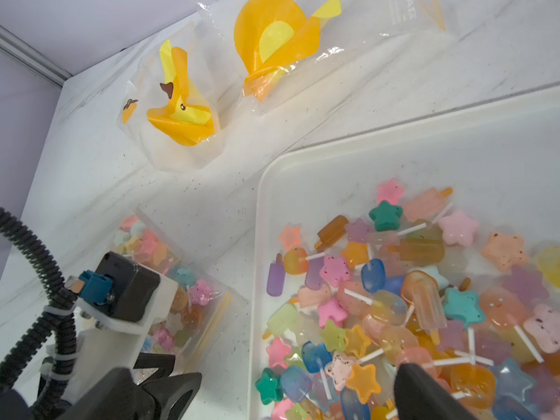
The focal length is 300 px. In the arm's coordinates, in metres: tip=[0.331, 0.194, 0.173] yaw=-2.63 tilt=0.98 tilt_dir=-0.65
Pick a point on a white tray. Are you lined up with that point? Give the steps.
White tray: pixel (545, 159)
Spot straight below the gripper: (360, 366)
Offset right in the picture: about 0.129 m
Offset up in the picture: about 0.118 m
Picture right, in the arm's axes = (cos(yaw), sin(yaw)) = (cos(-2.63), sin(-2.63)) = (-0.872, -0.490)
Picture up, in the arm's axes = (-sin(yaw), cos(yaw)) = (0.490, -0.872)
Move = offset right * picture right + offset up * picture up = 0.129 * (-0.872, -0.490) + 0.118 * (0.490, -0.872) = (-0.055, -0.166) m
New position = tip + move = (0.331, 0.194) + (-0.055, -0.166) = (0.276, 0.028) m
Length of the move = sqrt((-0.055)^2 + (-0.166)^2) = 0.175 m
Lined up (within 0.02 m)? 0.175 >= 0.02, so no
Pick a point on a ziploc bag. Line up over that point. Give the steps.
Ziploc bag: pixel (168, 120)
Spot straight below the gripper: (360, 366)
Offset right in the picture: about -0.178 m
Offset up in the picture: about 0.231 m
Picture right, in the arm's axes = (cos(yaw), sin(yaw)) = (cos(-2.63), sin(-2.63)) = (-0.872, -0.490)
Picture up, in the arm's axes = (-sin(yaw), cos(yaw)) = (0.490, -0.872)
Move = offset right * picture right + offset up * picture up = -0.178 * (-0.872, -0.490) + 0.231 * (0.490, -0.872) = (0.268, -0.114) m
New position = tip + move = (0.331, 0.194) + (0.268, -0.114) = (0.599, 0.080) m
Length of the move = sqrt(0.268^2 + (-0.114)^2) = 0.291 m
Lined up before moving (within 0.02 m)? 0.291 >= 0.02, so no
